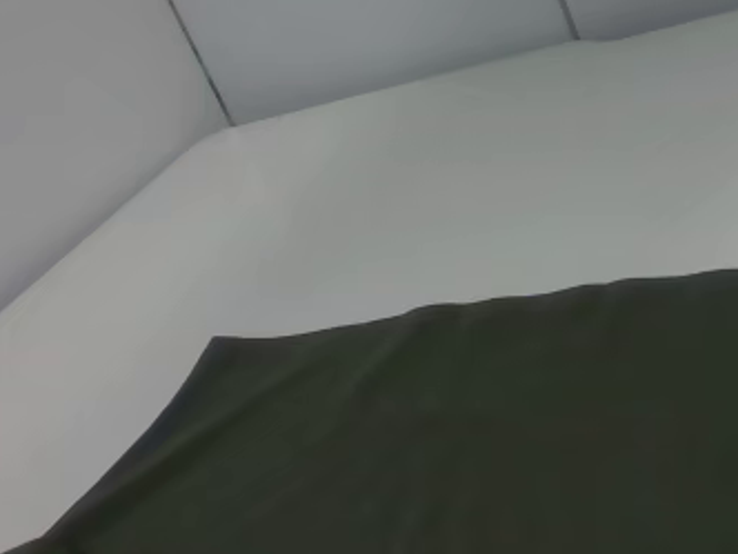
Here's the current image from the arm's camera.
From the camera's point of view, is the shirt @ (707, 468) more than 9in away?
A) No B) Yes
B
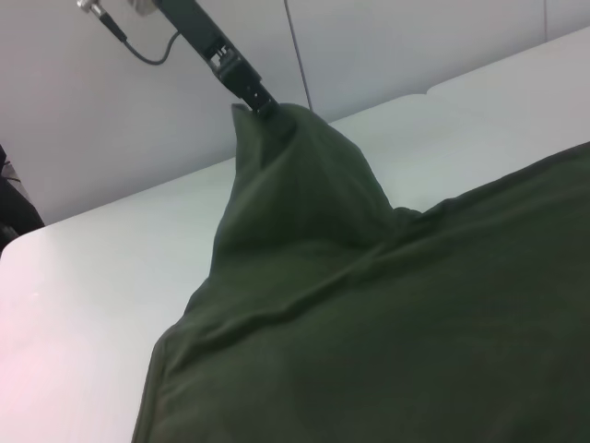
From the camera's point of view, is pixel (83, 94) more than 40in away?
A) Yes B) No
B
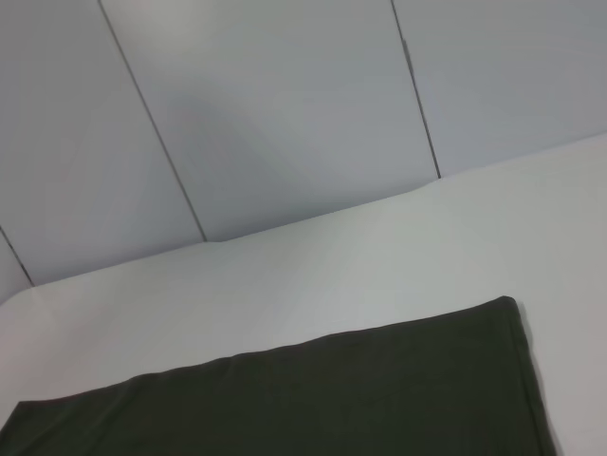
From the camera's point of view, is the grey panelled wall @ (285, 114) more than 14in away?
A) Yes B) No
A
